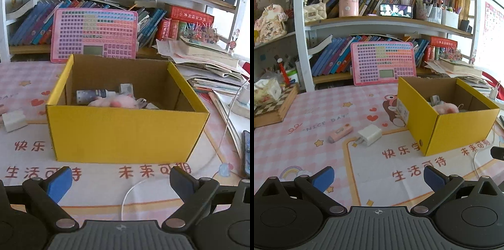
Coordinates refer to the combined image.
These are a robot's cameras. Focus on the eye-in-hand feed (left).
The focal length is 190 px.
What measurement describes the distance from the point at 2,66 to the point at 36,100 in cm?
32.5

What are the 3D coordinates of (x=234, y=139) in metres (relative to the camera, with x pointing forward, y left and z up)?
(0.394, -0.264, -0.035)

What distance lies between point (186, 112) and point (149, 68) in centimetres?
20.8

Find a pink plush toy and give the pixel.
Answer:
[112,102]

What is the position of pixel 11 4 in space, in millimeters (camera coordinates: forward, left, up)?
(582, 492, 528)

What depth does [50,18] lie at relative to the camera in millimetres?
611

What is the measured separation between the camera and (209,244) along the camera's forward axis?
0.141 ft

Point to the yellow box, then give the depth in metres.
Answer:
(126, 131), 0.270 metres

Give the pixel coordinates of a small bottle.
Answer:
(92,94)

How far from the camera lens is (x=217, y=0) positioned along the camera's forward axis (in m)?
0.54

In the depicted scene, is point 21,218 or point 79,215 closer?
point 21,218

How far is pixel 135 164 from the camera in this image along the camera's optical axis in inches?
12.74

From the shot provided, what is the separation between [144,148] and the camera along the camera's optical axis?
11.76 inches

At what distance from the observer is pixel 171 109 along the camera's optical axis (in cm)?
40.9

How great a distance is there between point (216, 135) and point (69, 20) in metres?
0.61

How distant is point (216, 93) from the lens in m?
0.54

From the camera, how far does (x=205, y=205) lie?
0.215 feet

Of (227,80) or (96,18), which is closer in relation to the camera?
(227,80)

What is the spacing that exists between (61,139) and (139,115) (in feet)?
0.40

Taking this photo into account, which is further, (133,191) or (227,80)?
(227,80)
